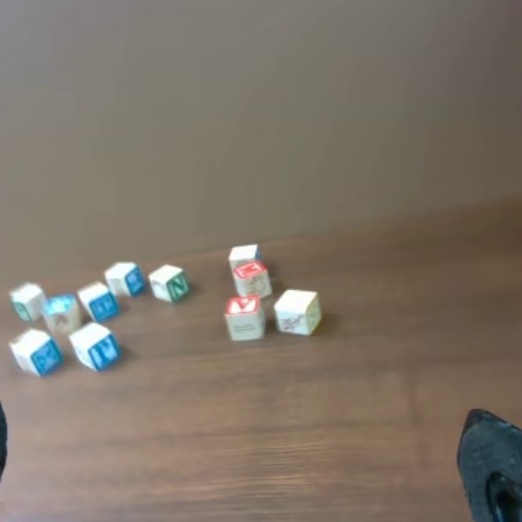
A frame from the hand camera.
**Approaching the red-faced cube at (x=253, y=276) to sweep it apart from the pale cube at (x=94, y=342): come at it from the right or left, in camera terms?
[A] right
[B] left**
[B] left

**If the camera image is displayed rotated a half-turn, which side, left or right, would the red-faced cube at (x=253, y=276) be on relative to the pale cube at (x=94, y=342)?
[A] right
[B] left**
[B] left

